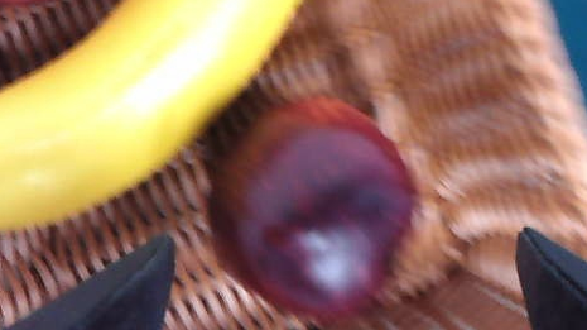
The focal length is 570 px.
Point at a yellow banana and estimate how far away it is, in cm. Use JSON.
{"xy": [148, 72], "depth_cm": 15.8}
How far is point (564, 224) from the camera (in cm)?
16.6
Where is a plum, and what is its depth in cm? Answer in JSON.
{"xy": [314, 207], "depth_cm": 14.6}
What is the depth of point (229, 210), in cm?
15.1
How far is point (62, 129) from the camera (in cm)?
14.6
